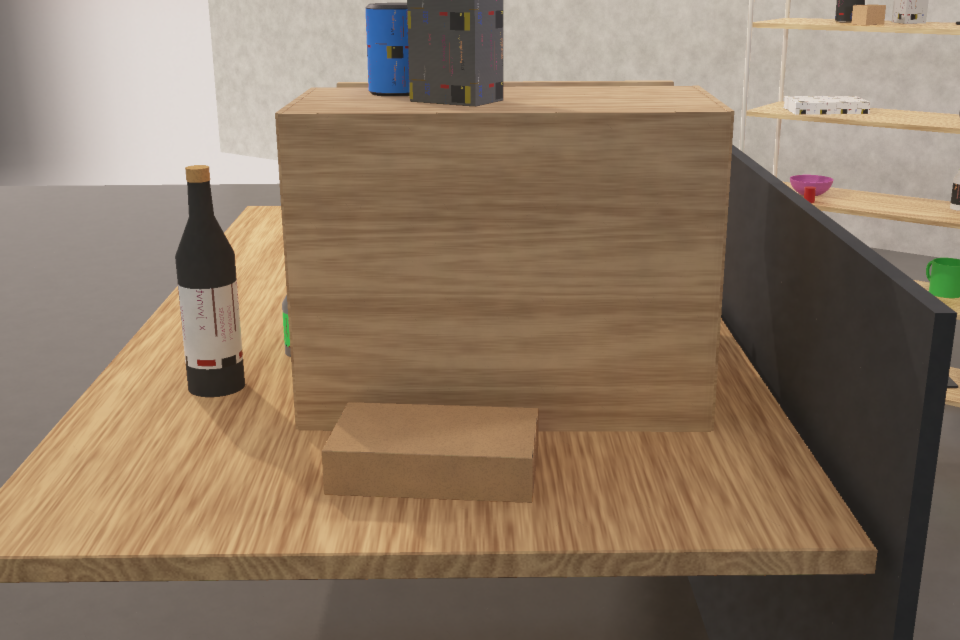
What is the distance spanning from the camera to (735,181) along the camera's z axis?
5.780ft

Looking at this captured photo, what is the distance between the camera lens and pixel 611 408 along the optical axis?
53.00 inches

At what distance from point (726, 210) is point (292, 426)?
0.587 metres

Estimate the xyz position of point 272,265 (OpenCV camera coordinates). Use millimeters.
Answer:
(-391, -103, 2083)

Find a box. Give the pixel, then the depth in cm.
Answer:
(433,452), 118.0 cm

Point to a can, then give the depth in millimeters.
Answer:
(387,49), 1358 millimeters

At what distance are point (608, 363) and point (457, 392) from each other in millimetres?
186

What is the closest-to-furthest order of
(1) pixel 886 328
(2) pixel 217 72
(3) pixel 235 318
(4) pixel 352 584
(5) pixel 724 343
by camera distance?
(1) pixel 886 328
(3) pixel 235 318
(5) pixel 724 343
(4) pixel 352 584
(2) pixel 217 72

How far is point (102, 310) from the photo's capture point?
12.640ft

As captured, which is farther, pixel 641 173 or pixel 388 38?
pixel 388 38

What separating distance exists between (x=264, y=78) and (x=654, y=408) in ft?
18.191

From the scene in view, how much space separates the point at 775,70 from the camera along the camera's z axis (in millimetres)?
4628

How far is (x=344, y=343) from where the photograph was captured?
52.27 inches

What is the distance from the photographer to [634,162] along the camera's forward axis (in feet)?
4.101

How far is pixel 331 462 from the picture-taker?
1190mm

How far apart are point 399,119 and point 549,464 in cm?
42.7

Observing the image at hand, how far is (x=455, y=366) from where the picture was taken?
1.334m

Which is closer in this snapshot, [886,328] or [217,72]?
[886,328]

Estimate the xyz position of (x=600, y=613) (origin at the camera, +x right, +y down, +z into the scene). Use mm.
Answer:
(226, 550, 2075)
